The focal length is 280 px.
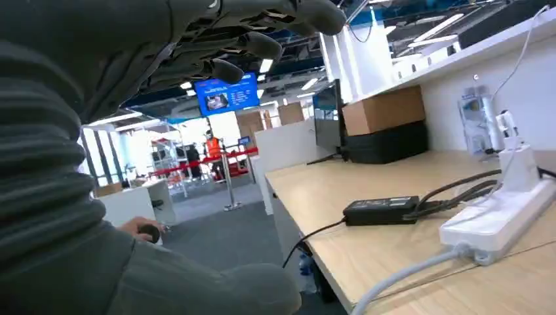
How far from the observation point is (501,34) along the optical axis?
0.457 meters

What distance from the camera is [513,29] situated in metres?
0.436

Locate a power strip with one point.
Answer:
(499,216)

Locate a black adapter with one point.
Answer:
[380, 210]
